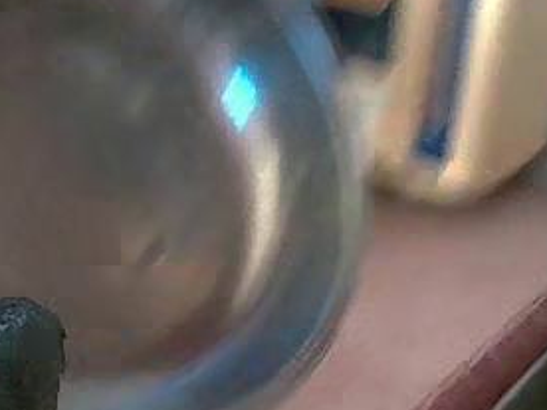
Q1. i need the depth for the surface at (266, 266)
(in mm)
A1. 204 millimetres.

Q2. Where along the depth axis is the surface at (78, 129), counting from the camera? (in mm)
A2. 193 millimetres.

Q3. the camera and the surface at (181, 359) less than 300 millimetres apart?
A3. Yes.

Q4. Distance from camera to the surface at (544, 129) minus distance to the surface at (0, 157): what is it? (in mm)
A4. 220 millimetres.

